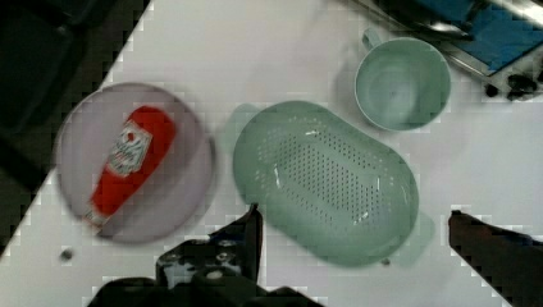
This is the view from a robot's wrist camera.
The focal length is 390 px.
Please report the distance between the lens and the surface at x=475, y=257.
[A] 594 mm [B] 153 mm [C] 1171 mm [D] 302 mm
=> B
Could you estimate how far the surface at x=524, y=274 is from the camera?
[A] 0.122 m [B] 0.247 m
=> A
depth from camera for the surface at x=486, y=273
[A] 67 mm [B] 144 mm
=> B
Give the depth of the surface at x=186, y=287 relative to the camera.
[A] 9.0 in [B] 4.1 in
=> B
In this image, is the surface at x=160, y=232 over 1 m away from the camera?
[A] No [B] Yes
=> A
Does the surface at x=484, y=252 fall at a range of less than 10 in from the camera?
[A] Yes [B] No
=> A
